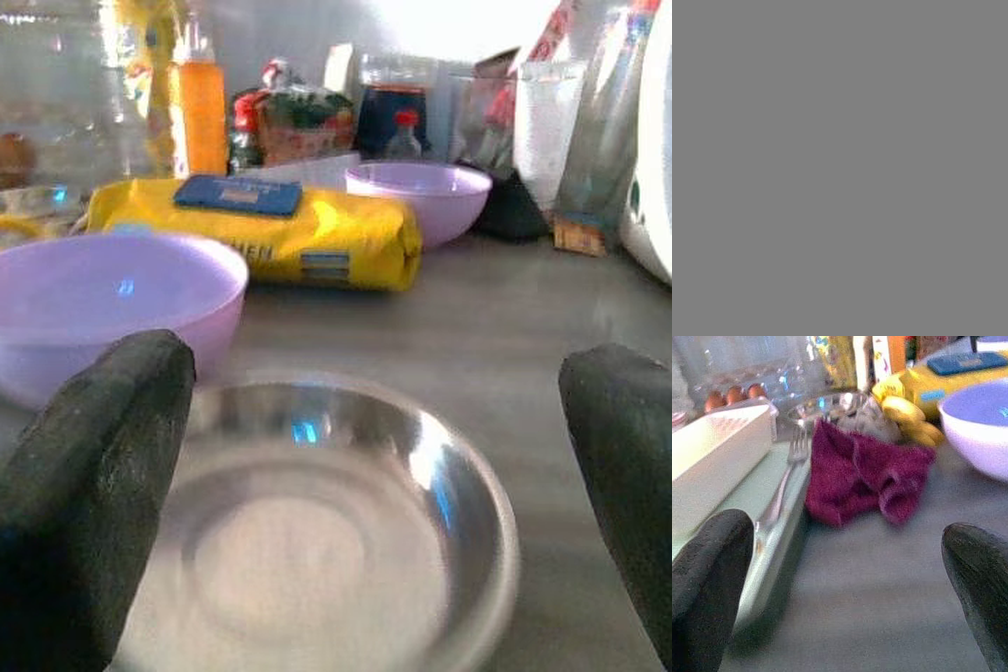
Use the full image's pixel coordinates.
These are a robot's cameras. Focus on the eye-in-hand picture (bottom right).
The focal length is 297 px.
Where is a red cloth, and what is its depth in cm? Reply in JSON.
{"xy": [865, 474], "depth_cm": 26.5}
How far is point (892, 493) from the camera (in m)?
0.241
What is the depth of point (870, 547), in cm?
22.1
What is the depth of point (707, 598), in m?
0.064
